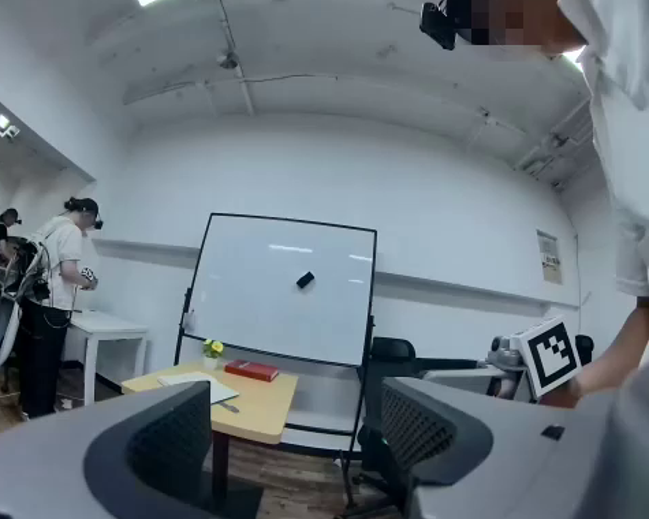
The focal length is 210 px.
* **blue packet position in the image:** no blue packet in view
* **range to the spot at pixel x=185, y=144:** 1.88 m
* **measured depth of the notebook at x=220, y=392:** 0.63 m
